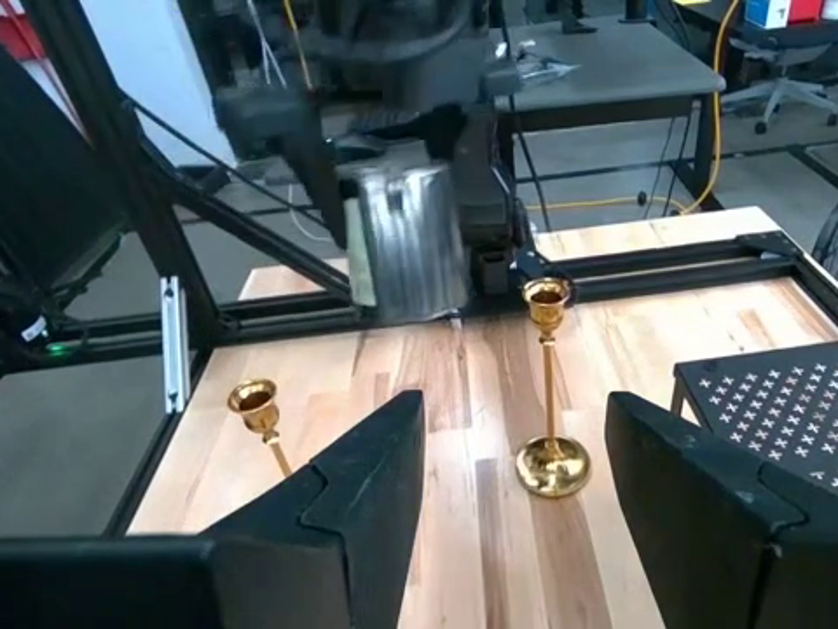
### In the tool frame, what is the left/right and up/down move toward the brass candlestick at [552, 460]? A rough figure will do.
right 6 centimetres, down 24 centimetres

### Tell me the along-axis distance from the gripper's tips to the brass candlestick at [552, 460]. A rough figure will do.
33 centimetres

